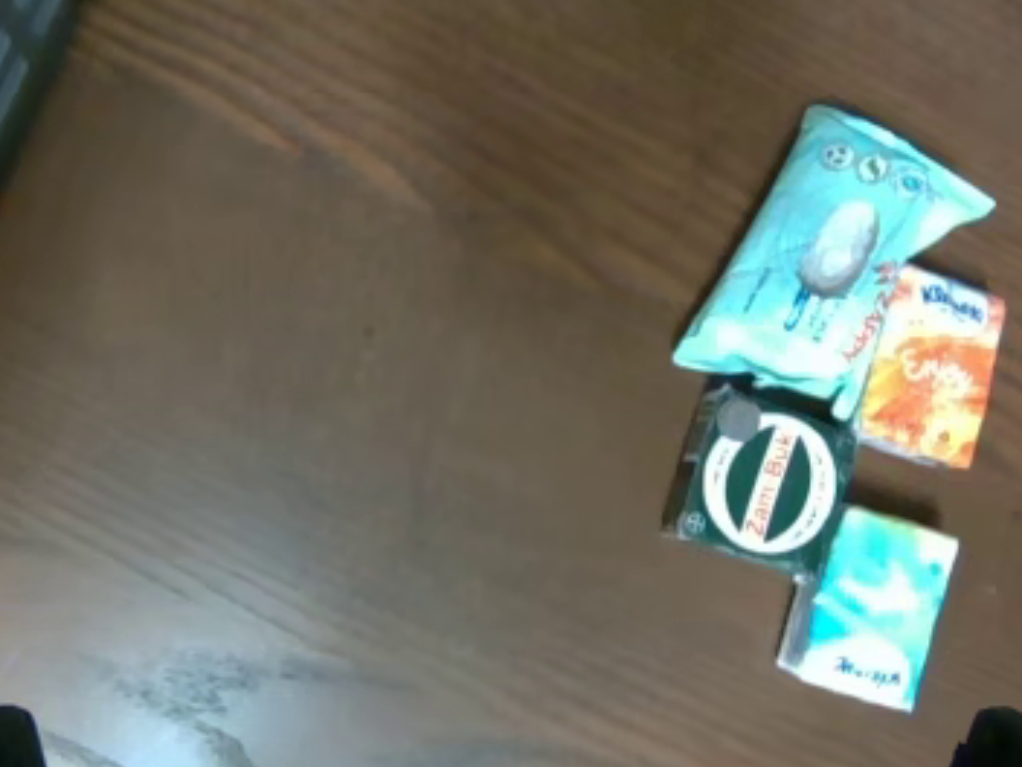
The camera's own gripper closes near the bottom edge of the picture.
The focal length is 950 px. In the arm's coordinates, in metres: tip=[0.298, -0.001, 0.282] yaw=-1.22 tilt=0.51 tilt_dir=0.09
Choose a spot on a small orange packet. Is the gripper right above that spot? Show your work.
Small orange packet: pixel (939, 341)
Where the gripper would land: (385, 538)
Error right in the picture ~ 0.219 m
Error up in the picture ~ 0.084 m
Picture right, in the arm's axes = (cos(yaw), sin(yaw)) = (cos(-1.22), sin(-1.22)) = (0.344, -0.939)
Picture up, in the arm's axes = (-sin(yaw), cos(yaw)) = (0.939, 0.344)
Move = error right * picture right + error up * picture up = 0.219 * (0.344, -0.939) + 0.084 * (0.939, 0.344) = (0.154, -0.177) m
Goal = tip + move = (0.298, -0.001) + (0.154, -0.177) = (0.452, -0.178) m
Length of the move = sqrt(0.154**2 + (-0.177)**2) = 0.235 m
Lined up (within 0.02 m)? 0.235 >= 0.02, so no
